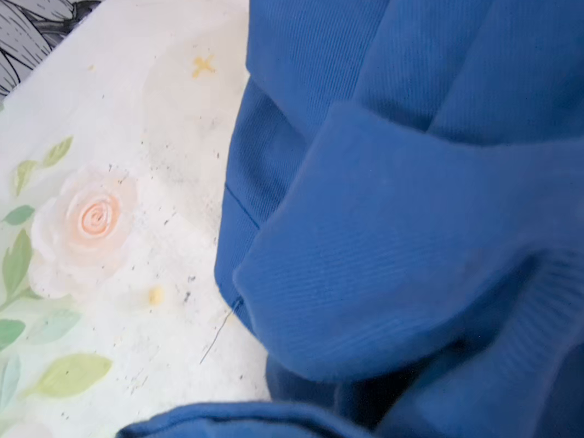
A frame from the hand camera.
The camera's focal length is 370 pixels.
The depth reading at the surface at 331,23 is 0.159 m.
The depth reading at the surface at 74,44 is 0.391 m.
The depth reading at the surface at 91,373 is 0.244 m.
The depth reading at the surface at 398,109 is 0.120 m.
